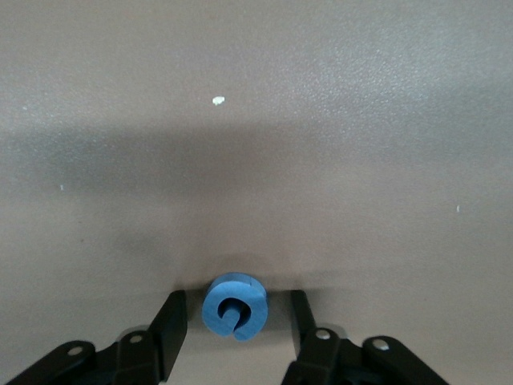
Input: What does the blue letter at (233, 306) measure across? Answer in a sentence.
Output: The blue letter at (233, 306) has a width of 0.030 meters.
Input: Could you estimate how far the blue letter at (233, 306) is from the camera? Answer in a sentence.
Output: The blue letter at (233, 306) has a depth from the camera of 0.147 meters.
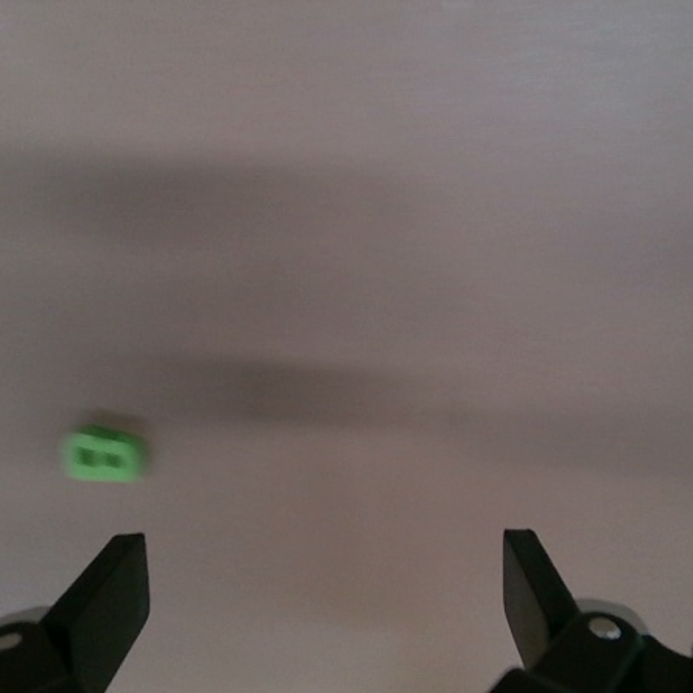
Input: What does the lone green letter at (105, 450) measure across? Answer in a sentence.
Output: The lone green letter at (105, 450) has a width of 0.025 meters.
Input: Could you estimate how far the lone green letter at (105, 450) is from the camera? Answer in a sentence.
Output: The lone green letter at (105, 450) has a depth from the camera of 0.277 meters.
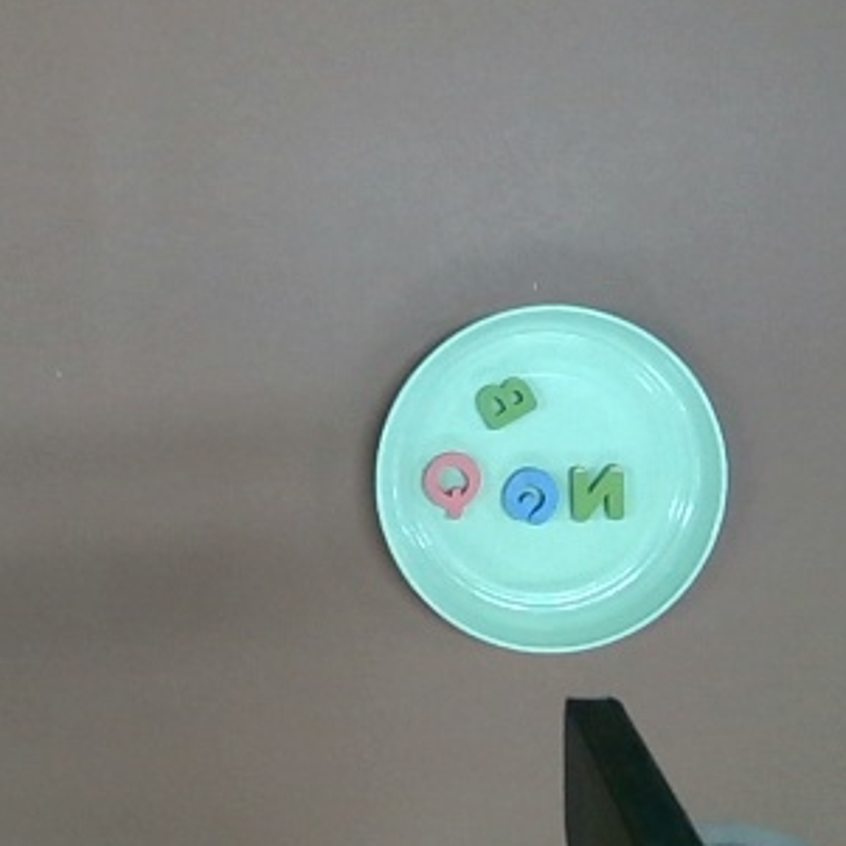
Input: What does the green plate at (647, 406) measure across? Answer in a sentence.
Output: The green plate at (647, 406) has a width of 0.198 meters.
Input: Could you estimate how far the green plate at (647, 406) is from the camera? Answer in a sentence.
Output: The green plate at (647, 406) has a depth from the camera of 0.625 meters.
